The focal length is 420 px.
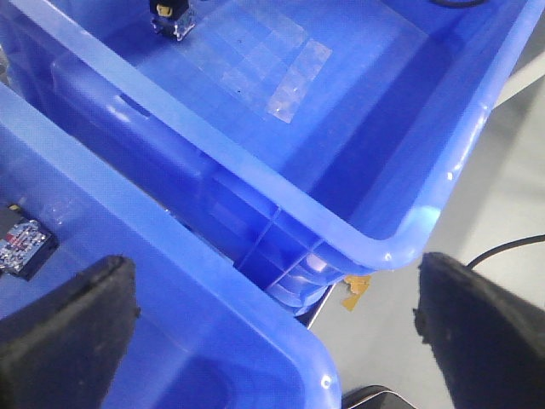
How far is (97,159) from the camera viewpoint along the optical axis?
7.74 inches

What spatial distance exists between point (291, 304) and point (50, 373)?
0.263 metres

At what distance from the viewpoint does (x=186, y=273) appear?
0.183 m

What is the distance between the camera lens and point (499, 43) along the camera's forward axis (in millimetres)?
319

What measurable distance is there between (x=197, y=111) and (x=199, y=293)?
24.5 cm

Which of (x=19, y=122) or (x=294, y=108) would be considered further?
(x=294, y=108)

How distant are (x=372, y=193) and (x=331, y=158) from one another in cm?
6.0

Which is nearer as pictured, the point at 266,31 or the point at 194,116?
the point at 194,116

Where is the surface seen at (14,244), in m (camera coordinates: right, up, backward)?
(-0.175, -0.040, -0.285)

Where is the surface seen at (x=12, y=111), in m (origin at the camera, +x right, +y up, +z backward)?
(-0.123, 0.035, -0.198)

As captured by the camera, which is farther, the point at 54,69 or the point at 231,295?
the point at 54,69

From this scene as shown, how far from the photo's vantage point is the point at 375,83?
49.4 centimetres

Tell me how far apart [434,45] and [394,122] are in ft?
0.523

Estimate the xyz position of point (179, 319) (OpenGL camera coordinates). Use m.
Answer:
(-0.057, -0.081, -0.254)

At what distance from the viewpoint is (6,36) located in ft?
0.867

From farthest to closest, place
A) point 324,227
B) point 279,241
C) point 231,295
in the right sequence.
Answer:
point 279,241
point 324,227
point 231,295

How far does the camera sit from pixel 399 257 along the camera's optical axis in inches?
8.08

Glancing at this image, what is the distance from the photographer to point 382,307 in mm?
1133

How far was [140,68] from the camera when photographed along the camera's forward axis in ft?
1.311

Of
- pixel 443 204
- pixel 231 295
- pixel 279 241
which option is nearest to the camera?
pixel 231 295

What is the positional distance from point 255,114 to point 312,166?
0.257 feet

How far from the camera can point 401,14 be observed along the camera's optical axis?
22.35 inches

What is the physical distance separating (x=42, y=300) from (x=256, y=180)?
0.452 ft
